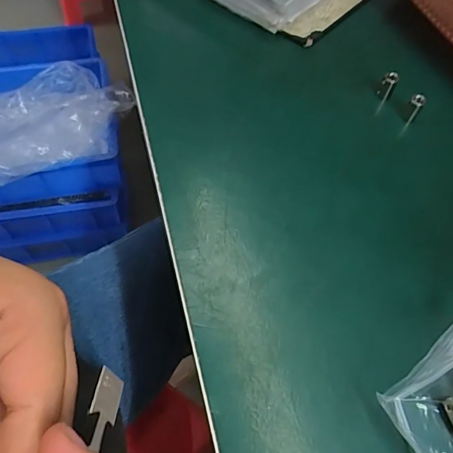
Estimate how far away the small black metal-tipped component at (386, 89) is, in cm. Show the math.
Endpoints: (396, 72), (376, 112)
Physical span ≈ 3.0 cm
Span in pixels = √((396 − 376)² + (112 − 72)²) = 45 px
Focal length ≈ 390 px
Distance = focal length × physical span ÷ span in pixels = 390 × 3.0 ÷ 45 = 26.0 cm
